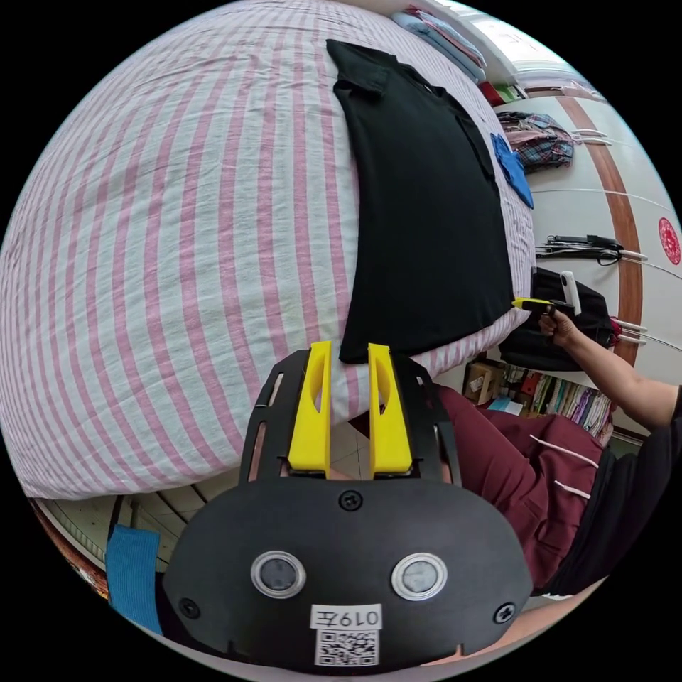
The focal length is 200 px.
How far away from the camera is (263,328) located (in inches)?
7.15

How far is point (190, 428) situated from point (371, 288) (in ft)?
0.807

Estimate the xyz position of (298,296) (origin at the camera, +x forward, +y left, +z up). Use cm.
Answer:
(19.3, 4.6, 5.0)

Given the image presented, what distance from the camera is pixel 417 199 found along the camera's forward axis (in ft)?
0.765

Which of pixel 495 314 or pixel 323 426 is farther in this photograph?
pixel 495 314

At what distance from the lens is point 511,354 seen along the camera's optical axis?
4.190 feet

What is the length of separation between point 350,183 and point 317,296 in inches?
5.82

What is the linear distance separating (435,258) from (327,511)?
31.8 cm

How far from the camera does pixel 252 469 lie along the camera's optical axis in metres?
0.060

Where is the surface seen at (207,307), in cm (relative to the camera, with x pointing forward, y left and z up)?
(15.1, 12.3, 3.5)

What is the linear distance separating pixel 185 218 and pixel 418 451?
0.240m

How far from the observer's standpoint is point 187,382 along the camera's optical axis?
149 millimetres

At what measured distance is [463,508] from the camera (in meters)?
0.040

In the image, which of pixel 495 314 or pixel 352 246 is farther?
pixel 495 314

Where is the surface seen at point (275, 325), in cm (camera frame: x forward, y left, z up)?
(18.7, 6.8, 2.1)

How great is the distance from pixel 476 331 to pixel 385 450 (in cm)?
38.8

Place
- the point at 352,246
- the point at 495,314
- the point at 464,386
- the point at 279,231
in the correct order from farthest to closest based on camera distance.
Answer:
the point at 464,386
the point at 495,314
the point at 352,246
the point at 279,231

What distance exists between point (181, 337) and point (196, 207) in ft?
0.403

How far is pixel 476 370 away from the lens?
1643mm

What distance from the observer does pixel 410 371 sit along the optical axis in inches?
3.91

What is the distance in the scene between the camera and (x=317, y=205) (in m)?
0.181

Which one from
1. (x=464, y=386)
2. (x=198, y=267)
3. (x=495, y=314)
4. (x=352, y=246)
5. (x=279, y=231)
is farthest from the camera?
(x=464, y=386)

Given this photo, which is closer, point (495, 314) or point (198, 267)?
point (198, 267)
